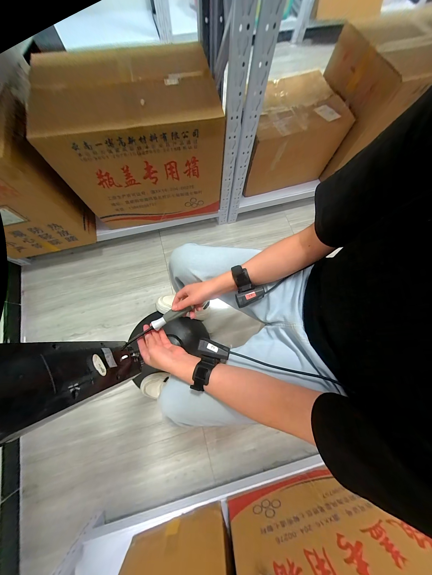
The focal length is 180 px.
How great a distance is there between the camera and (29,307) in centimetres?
103.1

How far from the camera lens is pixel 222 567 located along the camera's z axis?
1.599 ft

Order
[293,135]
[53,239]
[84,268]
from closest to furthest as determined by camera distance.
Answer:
[293,135] < [53,239] < [84,268]

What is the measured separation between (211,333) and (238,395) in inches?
25.87

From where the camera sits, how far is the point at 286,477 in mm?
698

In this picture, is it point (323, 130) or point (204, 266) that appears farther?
point (323, 130)

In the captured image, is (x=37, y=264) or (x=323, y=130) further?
(x=37, y=264)

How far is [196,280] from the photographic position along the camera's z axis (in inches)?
19.63

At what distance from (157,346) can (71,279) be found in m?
1.00

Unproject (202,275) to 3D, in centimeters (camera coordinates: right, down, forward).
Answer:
(-3.5, -3.1, 48.6)

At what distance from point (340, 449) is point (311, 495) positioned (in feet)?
1.98

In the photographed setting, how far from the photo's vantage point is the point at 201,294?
43.6 centimetres

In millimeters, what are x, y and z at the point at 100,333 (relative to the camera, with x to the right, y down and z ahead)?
(-613, 244, 980)

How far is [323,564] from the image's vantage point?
431mm

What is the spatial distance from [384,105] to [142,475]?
177.4cm

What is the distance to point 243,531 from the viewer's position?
0.55 meters

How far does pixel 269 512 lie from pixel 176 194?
1260mm

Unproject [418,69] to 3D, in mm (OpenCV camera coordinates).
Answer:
(931, -1005, 846)

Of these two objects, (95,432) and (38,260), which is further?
(38,260)

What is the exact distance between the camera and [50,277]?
1.09 meters

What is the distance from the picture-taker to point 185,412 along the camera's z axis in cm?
37.7

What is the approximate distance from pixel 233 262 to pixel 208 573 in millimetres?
816

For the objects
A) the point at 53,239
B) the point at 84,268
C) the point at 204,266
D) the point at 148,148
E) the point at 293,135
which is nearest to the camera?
the point at 204,266
